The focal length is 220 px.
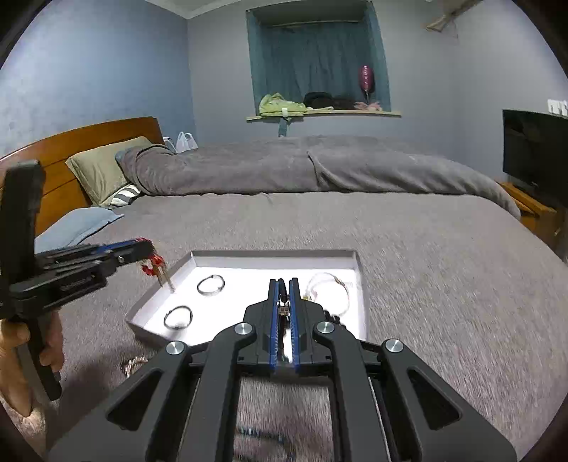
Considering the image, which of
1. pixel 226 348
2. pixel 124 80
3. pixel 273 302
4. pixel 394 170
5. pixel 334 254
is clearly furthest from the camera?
pixel 124 80

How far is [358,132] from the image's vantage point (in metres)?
1.960

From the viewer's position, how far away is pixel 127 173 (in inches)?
38.74

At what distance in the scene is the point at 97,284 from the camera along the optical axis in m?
0.107

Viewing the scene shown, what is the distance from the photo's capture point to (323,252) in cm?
32.0

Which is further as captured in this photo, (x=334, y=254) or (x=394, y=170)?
(x=394, y=170)

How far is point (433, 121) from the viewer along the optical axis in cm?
165.2

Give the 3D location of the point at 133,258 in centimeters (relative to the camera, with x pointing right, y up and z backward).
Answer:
(-13.2, -2.3, -16.3)

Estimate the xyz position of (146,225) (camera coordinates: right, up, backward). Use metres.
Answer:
(-0.443, 0.026, -0.625)

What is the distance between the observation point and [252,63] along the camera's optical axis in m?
1.807

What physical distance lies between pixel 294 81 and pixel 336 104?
29.61 inches

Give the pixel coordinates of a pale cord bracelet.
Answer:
(328, 288)

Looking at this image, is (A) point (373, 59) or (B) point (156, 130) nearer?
(B) point (156, 130)

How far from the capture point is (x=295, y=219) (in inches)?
20.80

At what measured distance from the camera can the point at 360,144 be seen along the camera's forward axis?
42.22 inches

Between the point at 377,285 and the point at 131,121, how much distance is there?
1899 mm

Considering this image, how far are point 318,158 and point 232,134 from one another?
182.7cm

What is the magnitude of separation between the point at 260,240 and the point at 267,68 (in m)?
2.585
